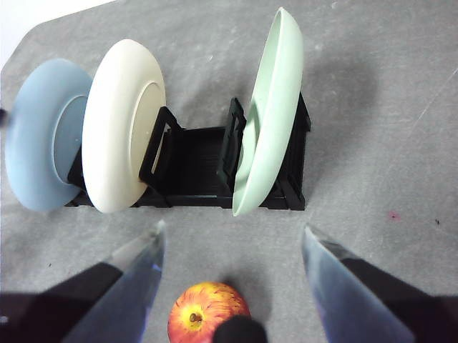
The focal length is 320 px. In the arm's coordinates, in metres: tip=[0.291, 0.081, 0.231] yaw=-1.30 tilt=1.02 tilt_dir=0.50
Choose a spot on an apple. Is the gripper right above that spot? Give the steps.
Apple: at (207, 313)
Spot straight below the gripper: (313, 323)
Offset right in the image ≈ -0.080 m
Offset up in the image ≈ 0.003 m
Image right, in the arm's axes = (cos(yaw), sin(yaw)) = (cos(-1.30), sin(-1.30)) = (0.267, -0.964)
Image up, in the arm's axes = (-sin(yaw), cos(yaw)) = (0.964, 0.267)
Move = offset right × image right + offset up × image up = -0.080 × (0.267, -0.964) + 0.003 × (0.964, 0.267) = (-0.018, 0.078) m
Goal = tip + move = (0.291, 0.081) + (-0.018, 0.078) = (0.273, 0.159) m
Length of the move = √((-0.018)² + 0.078²) = 0.080 m
Lined up (within 0.02 m)? 0.080 ≥ 0.02, so no
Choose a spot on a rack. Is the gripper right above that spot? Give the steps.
Rack: at (192, 164)
Spot straight below the gripper: (313, 323)
Offset right in the image ≈ -0.136 m
Offset up in the image ≈ 0.207 m
Image right, in the arm's axes = (cos(yaw), sin(yaw)) = (cos(-1.30), sin(-1.30)) = (0.267, -0.964)
Image up, in the arm's axes = (-sin(yaw), cos(yaw)) = (0.964, 0.267)
Move = offset right × image right + offset up × image up = -0.136 × (0.267, -0.964) + 0.207 × (0.964, 0.267) = (0.163, 0.186) m
Goal = tip + move = (0.291, 0.081) + (0.163, 0.186) = (0.454, 0.267) m
Length of the move = √(0.163² + 0.186²) = 0.247 m
Lined up (within 0.02 m)? 0.247 ≥ 0.02, so no
